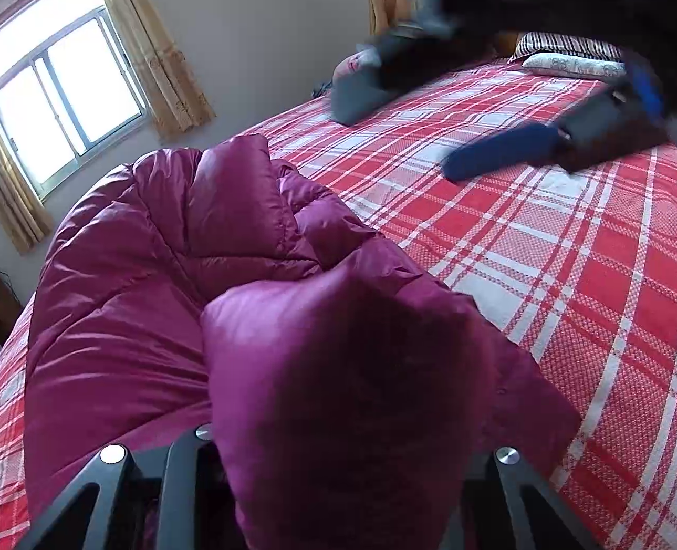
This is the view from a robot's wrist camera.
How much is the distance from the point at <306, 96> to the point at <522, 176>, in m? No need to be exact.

2.2 metres.

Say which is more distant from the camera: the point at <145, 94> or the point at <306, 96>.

The point at <306, 96>.

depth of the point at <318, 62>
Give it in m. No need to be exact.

2.0 metres.

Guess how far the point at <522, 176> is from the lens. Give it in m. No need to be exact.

0.3 metres.

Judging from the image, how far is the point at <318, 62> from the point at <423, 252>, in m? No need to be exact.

2.3 metres.

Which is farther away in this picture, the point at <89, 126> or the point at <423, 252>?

The point at <89, 126>.

